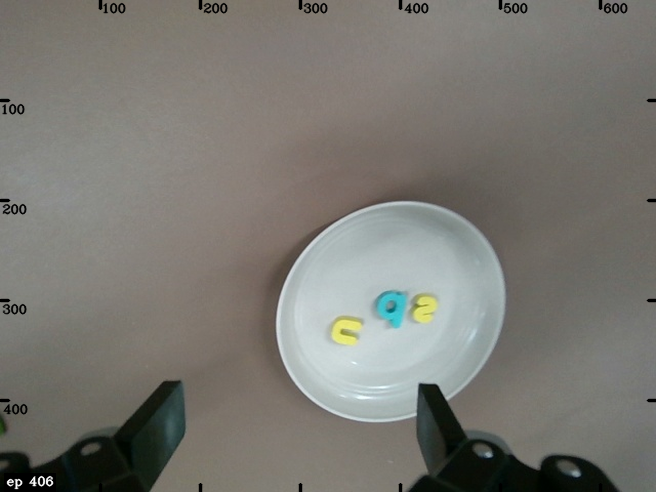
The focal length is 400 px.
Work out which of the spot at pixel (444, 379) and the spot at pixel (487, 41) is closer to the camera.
spot at pixel (487, 41)

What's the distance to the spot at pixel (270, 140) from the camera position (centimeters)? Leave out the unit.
30.3

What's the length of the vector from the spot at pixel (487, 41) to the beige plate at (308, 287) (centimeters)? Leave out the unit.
24.4

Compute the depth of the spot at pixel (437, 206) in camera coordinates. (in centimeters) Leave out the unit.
31.5

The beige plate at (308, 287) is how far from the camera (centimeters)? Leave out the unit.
32.8

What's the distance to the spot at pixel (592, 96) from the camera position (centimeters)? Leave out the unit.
33.9

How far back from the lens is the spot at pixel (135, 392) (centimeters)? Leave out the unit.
33.6

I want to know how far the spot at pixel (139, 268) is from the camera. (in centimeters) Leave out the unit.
31.0

